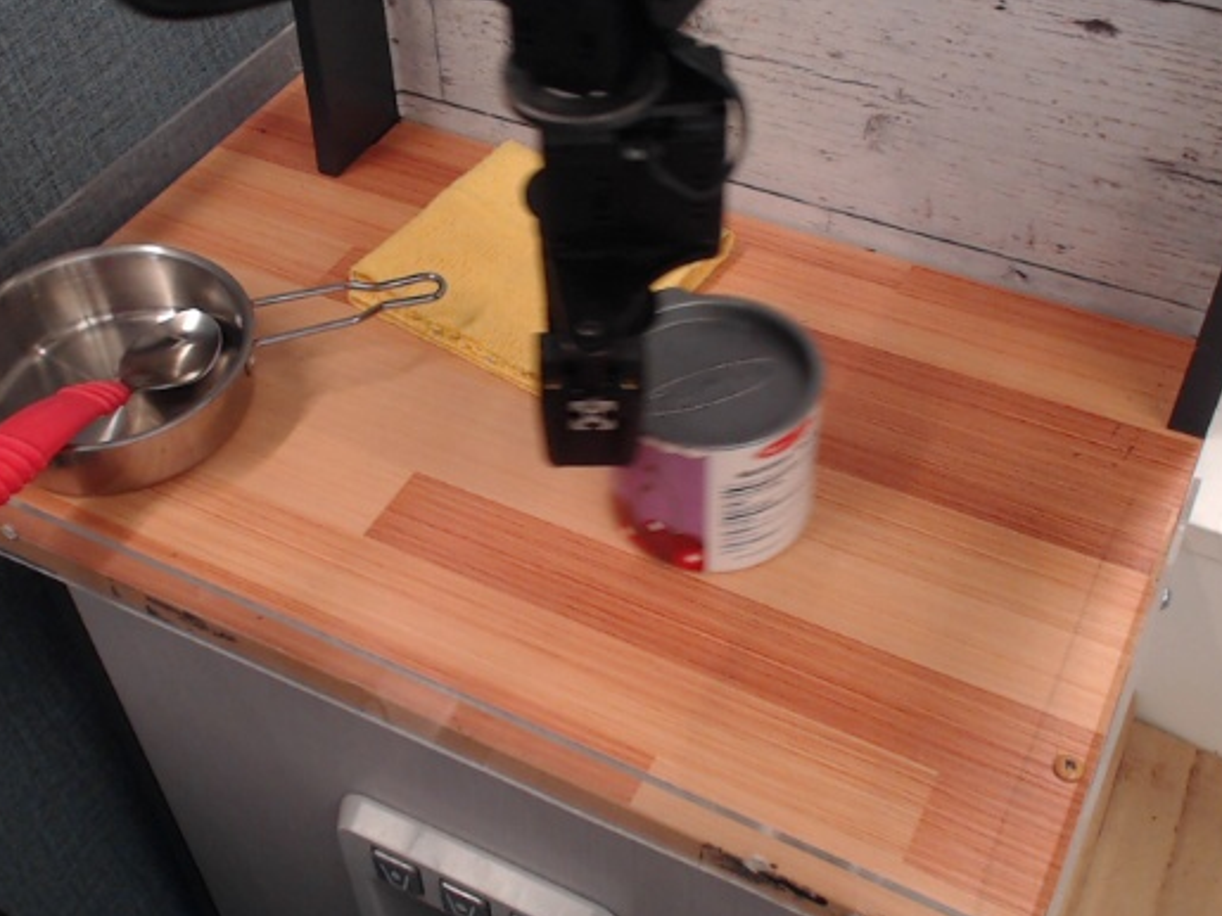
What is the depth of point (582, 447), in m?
0.403
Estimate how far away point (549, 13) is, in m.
0.330
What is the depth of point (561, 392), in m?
0.374
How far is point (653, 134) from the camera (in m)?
0.349
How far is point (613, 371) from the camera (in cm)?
36.9
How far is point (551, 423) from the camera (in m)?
0.383
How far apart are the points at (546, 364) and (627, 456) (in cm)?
4.6
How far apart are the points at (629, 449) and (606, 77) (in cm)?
10.7
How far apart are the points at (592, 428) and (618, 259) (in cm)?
5.1
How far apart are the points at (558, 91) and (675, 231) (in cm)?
5.0
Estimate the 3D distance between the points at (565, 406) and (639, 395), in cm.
2.0
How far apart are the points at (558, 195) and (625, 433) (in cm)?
7.3
